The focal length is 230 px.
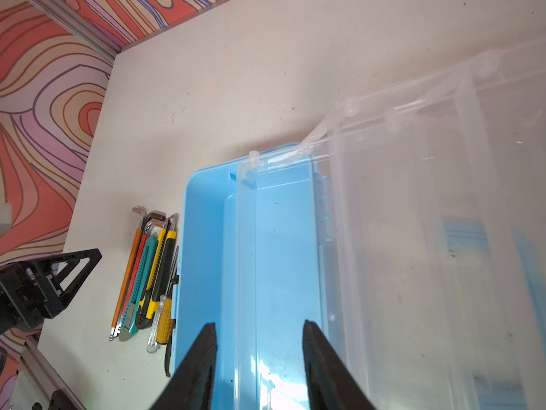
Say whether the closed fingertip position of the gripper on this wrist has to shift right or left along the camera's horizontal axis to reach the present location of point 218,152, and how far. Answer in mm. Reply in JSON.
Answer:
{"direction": "left", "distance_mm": 78}

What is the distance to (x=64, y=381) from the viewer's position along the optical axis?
0.42 metres

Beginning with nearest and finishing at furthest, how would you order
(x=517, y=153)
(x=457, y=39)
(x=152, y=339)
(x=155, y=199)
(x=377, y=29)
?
1. (x=517, y=153)
2. (x=457, y=39)
3. (x=377, y=29)
4. (x=152, y=339)
5. (x=155, y=199)

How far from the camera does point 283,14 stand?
1.130 ft

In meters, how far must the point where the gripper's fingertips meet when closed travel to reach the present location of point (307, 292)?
0.16

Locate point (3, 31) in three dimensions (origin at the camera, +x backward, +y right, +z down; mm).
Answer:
(-446, -579, -349)

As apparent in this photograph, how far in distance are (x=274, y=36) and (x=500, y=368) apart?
16.43 inches

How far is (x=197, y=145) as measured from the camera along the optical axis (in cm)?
37.2

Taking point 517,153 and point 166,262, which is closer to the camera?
point 517,153

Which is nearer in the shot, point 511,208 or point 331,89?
point 511,208

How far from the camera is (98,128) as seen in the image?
0.56 meters

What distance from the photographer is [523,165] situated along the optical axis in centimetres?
19.5

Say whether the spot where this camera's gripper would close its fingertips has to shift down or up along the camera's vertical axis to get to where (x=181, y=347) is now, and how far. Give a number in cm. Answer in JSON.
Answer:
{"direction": "down", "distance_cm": 8.2}

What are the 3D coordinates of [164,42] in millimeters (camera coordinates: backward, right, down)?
(-491, -242, -338)

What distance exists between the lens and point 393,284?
215mm

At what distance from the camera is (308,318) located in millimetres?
239

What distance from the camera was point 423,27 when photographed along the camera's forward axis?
0.25 m

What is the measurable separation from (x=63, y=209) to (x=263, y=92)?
606mm

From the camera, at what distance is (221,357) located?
0.830ft

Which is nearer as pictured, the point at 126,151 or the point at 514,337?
the point at 514,337

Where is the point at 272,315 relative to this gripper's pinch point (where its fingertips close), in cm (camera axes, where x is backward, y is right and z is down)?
(-16.2, 0.7, 6.5)

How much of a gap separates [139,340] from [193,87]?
1.348ft

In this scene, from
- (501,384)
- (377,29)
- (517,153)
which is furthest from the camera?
(377,29)

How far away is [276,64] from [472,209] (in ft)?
0.93

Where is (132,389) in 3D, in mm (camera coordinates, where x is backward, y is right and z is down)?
(-332, -213, 261)

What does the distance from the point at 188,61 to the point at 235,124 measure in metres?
0.20

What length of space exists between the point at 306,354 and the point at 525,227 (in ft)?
0.68
